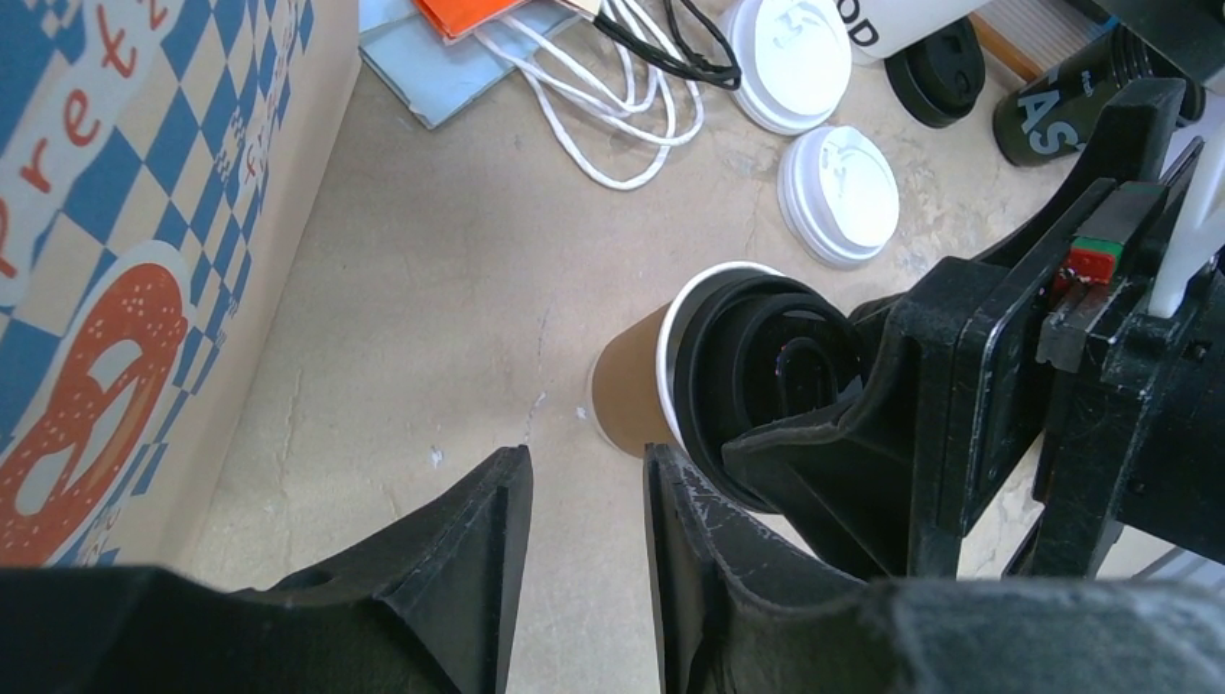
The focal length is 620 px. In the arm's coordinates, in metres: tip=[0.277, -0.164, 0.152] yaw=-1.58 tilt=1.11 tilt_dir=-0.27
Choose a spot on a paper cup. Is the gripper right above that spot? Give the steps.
Paper cup: pixel (629, 398)
Spot straight below the gripper: (453, 471)
Error right in the picture ≈ 0.057 m
Error up in the picture ≈ 0.030 m
Picture right, in the arm's axes = (cos(yaw), sin(yaw)) = (cos(-1.58), sin(-1.58)) = (-0.009, -1.000)
Picture up, in the arm's axes = (-sin(yaw), cos(yaw)) = (1.000, -0.009)
Move = error right × picture right + error up × picture up = 0.057 × (-0.009, -1.000) + 0.030 × (1.000, -0.009) = (0.029, -0.057) m
Goal = tip + move = (0.277, -0.164) + (0.029, -0.057) = (0.306, -0.221) m
Length of the move = √(0.029² + (-0.057)²) = 0.064 m
Lined up (within 0.02 m)? 0.064 ≥ 0.02, so no
